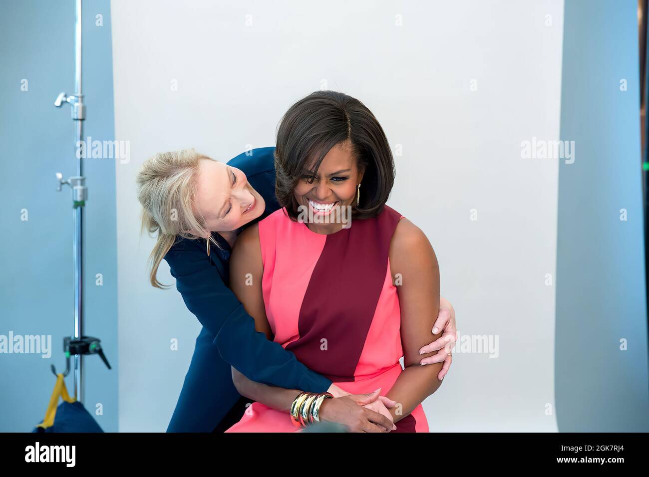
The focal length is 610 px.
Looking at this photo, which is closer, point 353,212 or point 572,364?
point 353,212

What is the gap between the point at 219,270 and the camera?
1.71 m

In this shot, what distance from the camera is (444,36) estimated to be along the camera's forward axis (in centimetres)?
245

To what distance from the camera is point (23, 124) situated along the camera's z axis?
2.50 metres

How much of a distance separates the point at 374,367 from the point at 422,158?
3.67 feet

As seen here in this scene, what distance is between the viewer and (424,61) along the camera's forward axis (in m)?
2.46

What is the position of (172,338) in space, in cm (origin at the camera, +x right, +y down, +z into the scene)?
(-66, 43, 264)

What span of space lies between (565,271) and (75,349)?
196 centimetres

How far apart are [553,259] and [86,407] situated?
2.11 meters

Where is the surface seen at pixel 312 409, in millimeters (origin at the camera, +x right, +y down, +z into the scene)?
(-29, 428, 1525)

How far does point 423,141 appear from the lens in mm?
2504

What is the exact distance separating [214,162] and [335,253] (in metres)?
0.40

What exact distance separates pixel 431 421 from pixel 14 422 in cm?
179

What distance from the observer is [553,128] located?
2516 millimetres

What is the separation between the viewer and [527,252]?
257cm

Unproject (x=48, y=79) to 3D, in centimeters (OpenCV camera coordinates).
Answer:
(-113, -65, 250)

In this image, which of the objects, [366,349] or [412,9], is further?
[412,9]

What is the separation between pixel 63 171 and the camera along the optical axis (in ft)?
8.27

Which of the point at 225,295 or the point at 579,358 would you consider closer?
the point at 225,295

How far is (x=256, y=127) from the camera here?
8.13ft

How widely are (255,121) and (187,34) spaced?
44 cm
